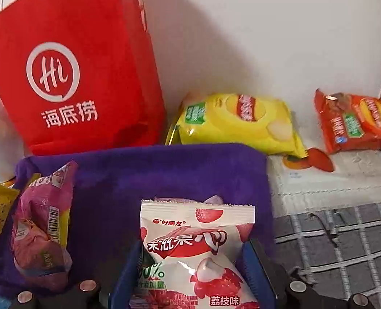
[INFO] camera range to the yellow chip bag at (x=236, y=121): 11.7 in
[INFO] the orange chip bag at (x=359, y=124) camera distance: 11.3 in
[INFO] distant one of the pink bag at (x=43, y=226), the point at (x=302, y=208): the point at (x=302, y=208)
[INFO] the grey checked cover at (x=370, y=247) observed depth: 6.7 in
